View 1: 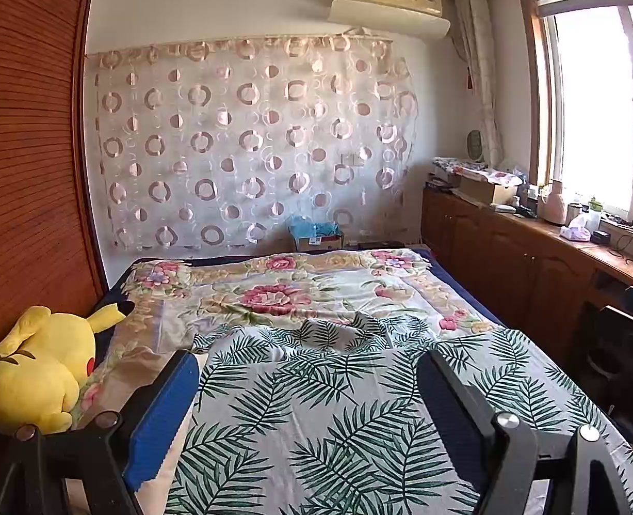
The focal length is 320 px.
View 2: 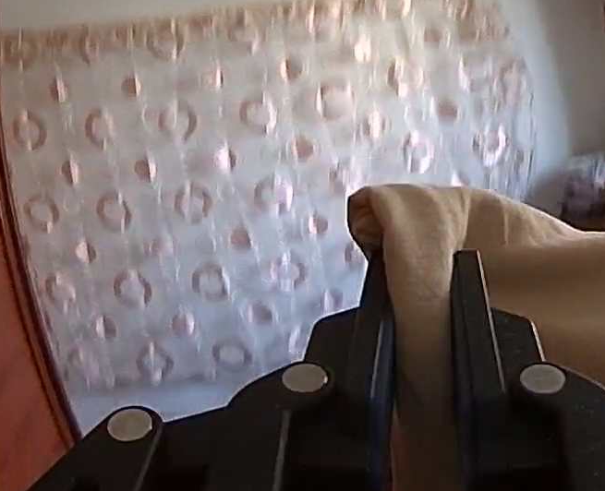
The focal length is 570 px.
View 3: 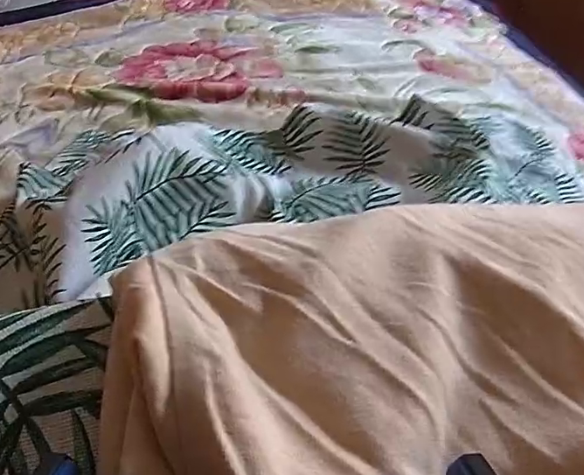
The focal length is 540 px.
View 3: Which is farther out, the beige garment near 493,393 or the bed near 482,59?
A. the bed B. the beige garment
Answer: A.
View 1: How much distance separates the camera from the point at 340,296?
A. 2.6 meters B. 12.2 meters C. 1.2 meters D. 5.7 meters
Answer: C.
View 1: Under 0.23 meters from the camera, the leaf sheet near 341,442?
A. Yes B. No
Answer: B.
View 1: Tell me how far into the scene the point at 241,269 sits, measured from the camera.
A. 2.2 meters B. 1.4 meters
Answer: B.
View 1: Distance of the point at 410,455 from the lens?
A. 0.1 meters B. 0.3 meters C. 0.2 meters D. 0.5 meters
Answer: B.
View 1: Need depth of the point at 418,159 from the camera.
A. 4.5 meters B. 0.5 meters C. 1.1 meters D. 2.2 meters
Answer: D.
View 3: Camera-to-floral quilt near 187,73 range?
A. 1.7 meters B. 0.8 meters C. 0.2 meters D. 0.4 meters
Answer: B.
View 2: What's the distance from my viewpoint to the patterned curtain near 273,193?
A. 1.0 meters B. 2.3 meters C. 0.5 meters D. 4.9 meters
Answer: B.
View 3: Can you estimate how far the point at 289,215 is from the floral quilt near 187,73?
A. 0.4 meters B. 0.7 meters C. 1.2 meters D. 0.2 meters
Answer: A.
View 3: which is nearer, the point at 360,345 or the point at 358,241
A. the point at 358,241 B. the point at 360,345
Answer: B.
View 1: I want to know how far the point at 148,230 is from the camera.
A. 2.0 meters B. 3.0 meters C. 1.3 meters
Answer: A.
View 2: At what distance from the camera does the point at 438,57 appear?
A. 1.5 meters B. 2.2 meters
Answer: B.
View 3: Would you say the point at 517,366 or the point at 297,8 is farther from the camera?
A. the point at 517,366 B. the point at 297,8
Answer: B.
